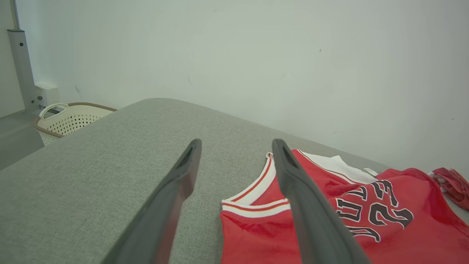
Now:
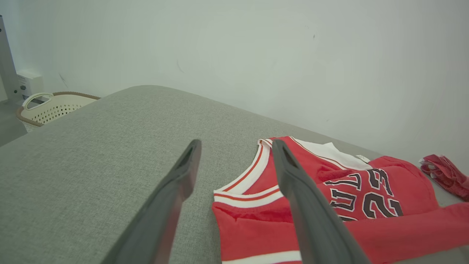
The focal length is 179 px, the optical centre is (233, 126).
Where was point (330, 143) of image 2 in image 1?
[338, 156]
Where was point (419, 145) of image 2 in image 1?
[429, 157]
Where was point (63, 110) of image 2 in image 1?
[77, 120]
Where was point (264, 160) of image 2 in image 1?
[272, 173]
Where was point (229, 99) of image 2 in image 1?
[236, 110]
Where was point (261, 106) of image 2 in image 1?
[268, 118]
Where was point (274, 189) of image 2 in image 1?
[281, 201]
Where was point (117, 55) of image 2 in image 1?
[130, 68]
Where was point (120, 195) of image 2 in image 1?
[136, 207]
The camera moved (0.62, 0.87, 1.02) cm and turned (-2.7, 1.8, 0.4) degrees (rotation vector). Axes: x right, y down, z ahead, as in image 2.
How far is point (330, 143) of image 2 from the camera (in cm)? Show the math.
In image 1: (338, 156)
Lens distortion: small
Without the rotation = (338, 156) rotated by (2.7, -1.8, -0.4) degrees = (330, 146)
Parallax in y = 146 − 143 = 3 px, too small to triangulate
Depth ≈ 38.4 cm
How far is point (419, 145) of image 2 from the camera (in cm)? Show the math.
In image 1: (429, 157)
Lens distortion: too large to triangulate
Depth ≈ 63.6 cm
